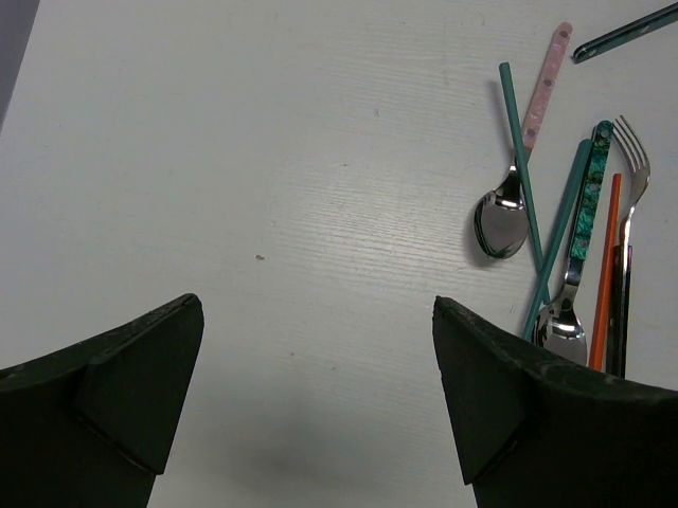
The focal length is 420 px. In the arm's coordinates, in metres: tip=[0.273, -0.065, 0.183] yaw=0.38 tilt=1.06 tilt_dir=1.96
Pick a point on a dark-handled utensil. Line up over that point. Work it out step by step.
Dark-handled utensil: at (601, 44)
Spot straight below the gripper: (330, 318)
Gap right in the picture ≈ 0.219 m
Gap up in the picture ≈ 0.217 m
Picture right, in the arm's axes = (cos(yaw), sin(yaw)) = (cos(0.38), sin(0.38)) = (0.929, 0.371)
Picture up, in the arm's axes = (-sin(yaw), cos(yaw)) = (-0.371, 0.929)
Move = gap right × picture right + gap up × picture up = 0.219 × (0.929, 0.371) + 0.217 × (-0.371, 0.929) = (0.123, 0.283) m
Goal = tip + move = (0.273, -0.065) + (0.123, 0.283) = (0.396, 0.218) m
Distance to move = √(0.123² + 0.283²) = 0.309 m
Lined up before moving (within 0.02 m)? 0.309 ≥ 0.02, so no
